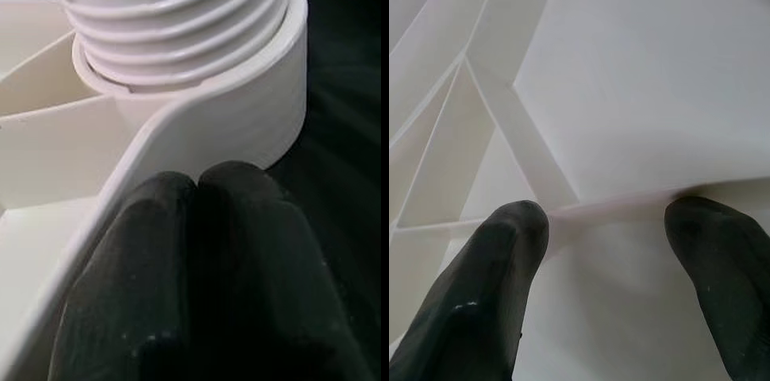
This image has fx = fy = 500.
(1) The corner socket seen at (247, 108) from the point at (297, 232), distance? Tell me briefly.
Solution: It comes to 46 mm.
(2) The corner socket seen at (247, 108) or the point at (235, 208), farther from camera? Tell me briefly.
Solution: I'd go with the corner socket seen at (247, 108).
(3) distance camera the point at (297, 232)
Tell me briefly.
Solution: It's roughly 67 mm from the lens.
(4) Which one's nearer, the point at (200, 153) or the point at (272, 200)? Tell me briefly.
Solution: The point at (272, 200), I think.
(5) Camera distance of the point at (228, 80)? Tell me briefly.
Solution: The camera is 100 mm from the point at (228, 80).
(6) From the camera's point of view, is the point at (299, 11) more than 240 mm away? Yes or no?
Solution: no
